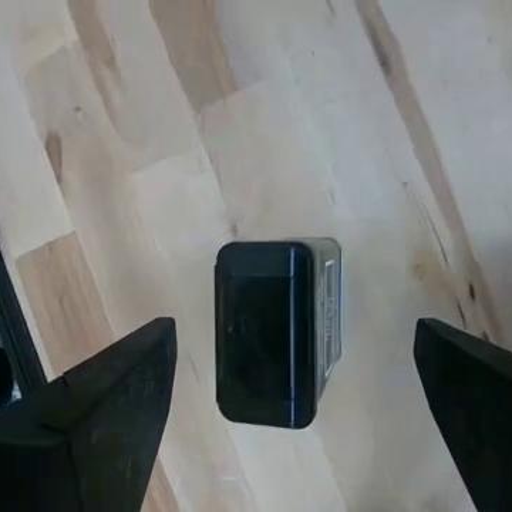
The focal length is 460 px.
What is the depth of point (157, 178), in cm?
23.8
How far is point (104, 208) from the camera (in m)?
0.248
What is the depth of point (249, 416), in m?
0.142
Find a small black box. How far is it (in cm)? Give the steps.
Position in the image: (275, 332)
Edges: (278, 241), (278, 427)
Size in pixels = 427 - 241 = 186 px
Real size ~ 5.7 cm
Distance = focal length * real size / size in pixels = 460 * 5.7 / 186 = 14.1 cm
